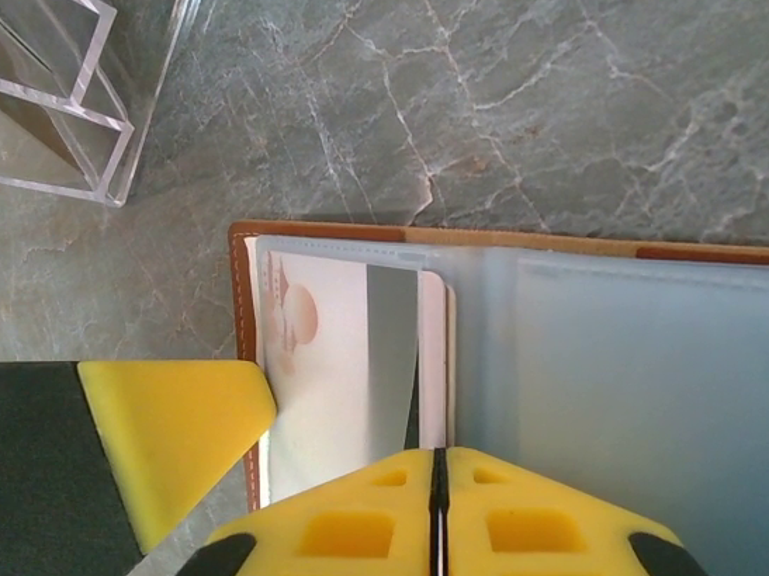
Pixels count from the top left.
Q1. Which way should the end effector shift to line up with the card seen at (345, 370), left or right?
A1. left

Q2. Which way should the end effector shift to line up with the pale sleeves seen at (688, 398), left or right?
A2. right

Q3. How far is it, along the gripper's heading, from the fingertips to the card seen at (345, 370)? A rough figure will do. Say it as you would aloud.
A3. twenty-two millimetres

Q4. From where this photo was taken, how far away is the pale sleeves seen at (688, 398)? A rough figure will do. Say it as you would aloud.
A4. seventy-three millimetres

Q5. image from the wrist: is it up or down to get on the pale sleeves seen at (688, 398)
A5. up

